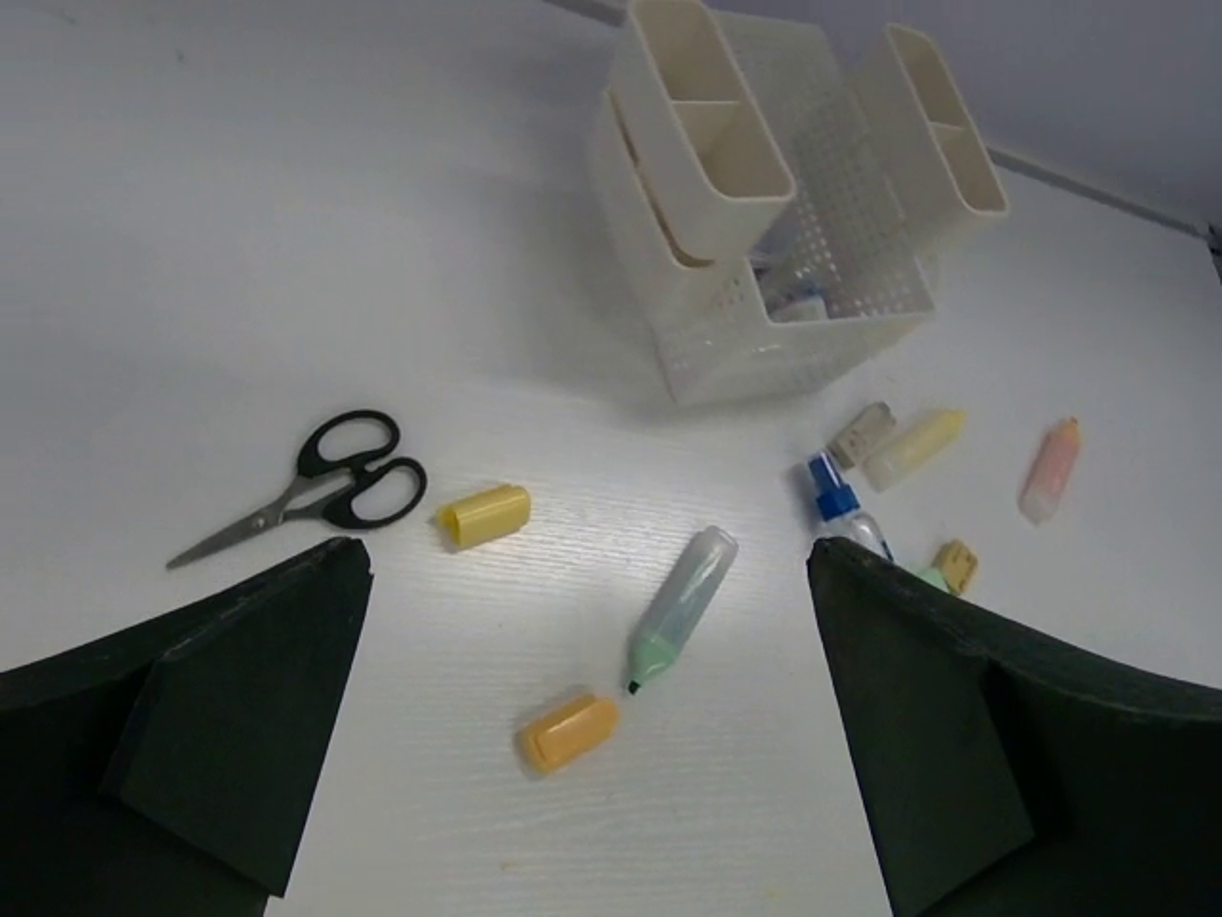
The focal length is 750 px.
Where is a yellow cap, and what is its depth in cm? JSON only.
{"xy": [493, 514], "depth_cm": 36.0}
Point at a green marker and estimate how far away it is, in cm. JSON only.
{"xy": [676, 610], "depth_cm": 38.9}
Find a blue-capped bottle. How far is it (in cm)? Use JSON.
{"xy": [842, 514], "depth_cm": 43.8}
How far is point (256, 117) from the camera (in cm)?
40.1
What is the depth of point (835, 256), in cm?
46.2
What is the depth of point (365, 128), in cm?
42.5
